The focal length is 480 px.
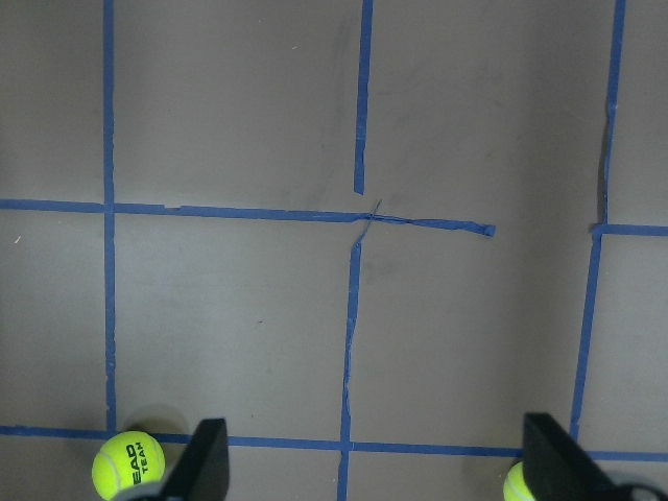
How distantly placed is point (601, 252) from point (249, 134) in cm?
36.7

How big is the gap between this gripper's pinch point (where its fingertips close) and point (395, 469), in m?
0.39

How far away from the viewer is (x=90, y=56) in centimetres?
45.9

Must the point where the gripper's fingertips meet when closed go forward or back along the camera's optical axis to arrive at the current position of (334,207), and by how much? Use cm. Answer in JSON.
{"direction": "forward", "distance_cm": 31.7}

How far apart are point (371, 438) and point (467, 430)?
0.10m

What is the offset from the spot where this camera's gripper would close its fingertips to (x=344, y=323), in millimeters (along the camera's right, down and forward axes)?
(-2, 14, 332)

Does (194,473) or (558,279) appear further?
(558,279)

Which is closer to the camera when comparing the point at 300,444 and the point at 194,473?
the point at 194,473

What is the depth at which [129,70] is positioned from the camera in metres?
0.46

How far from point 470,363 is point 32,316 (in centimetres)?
44.8

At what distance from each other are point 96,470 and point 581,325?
494 mm

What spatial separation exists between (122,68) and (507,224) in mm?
402

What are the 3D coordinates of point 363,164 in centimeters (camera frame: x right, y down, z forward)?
(2.8, -8.6, 47.2)

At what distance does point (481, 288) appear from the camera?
488 millimetres

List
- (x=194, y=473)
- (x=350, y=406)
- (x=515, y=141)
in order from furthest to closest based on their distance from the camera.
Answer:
(x=350, y=406)
(x=515, y=141)
(x=194, y=473)

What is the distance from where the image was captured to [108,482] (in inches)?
17.55

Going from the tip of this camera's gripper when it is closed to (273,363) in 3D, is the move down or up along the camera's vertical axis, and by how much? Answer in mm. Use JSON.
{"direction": "down", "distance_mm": 57}

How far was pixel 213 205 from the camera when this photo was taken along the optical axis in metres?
0.48

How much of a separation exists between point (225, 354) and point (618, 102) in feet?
1.50

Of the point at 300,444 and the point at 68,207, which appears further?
the point at 300,444

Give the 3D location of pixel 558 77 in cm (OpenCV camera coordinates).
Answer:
(21.4, -16.7, 46.2)

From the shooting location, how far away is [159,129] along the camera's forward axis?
1.536ft

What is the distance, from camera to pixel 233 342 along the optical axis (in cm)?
49.5

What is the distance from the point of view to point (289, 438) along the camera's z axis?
0.51 meters

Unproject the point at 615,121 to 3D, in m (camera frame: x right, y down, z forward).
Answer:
(0.271, -0.127, 0.467)

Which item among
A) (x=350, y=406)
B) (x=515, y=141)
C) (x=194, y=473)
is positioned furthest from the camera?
(x=350, y=406)

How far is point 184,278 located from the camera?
48.6 centimetres
